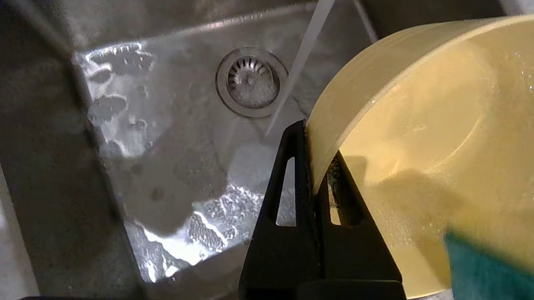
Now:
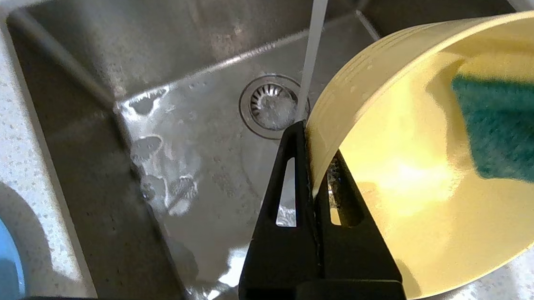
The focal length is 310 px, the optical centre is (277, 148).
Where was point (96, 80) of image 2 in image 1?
[52, 24]
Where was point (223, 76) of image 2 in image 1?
[202, 41]
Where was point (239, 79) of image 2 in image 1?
[219, 47]
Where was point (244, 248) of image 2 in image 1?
[205, 228]
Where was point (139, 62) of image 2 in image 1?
[106, 11]
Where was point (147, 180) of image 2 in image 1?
[107, 147]
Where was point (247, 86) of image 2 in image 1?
[226, 55]
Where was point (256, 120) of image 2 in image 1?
[231, 95]
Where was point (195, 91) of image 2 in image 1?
[168, 53]
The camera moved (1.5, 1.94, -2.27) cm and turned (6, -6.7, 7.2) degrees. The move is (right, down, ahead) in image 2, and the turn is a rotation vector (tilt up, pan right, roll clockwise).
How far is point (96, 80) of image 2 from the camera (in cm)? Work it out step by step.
Match in image 1: (52, 24)
Lens distortion: small
Corrected for the turn = (52, 24) rotated by (-6, 6.7, -7.2) degrees = (99, 91)
Parallax in y = 91 − 80 = 11 px
Pixels from centre = 91 − 148 = -57 px
Depth = (focal length × move down − pixels from centre × move ahead) / parallax = (310 × 1.94 − (-57) × (-2.27)) / 11 = (601.4 − 129.39) / 11 = 472.01 / 11 = 42.9 cm
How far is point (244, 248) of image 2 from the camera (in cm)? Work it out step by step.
Match in image 1: (205, 228)
Lens distortion: small
Corrected for the turn = (205, 228) rotated by (-6, 6.7, -7.2) degrees = (253, 268)
Parallax in y = 268 − 248 = 20 px
Pixels from centre = 268 − 148 = 120 px
Depth = (focal length × move down − pixels from centre × move ahead) / parallax = (310 × 1.94 − 120 × (-2.27)) / 20 = (601.4 − (-272.4)) / 20 = 873.8 / 20 = 43.7 cm
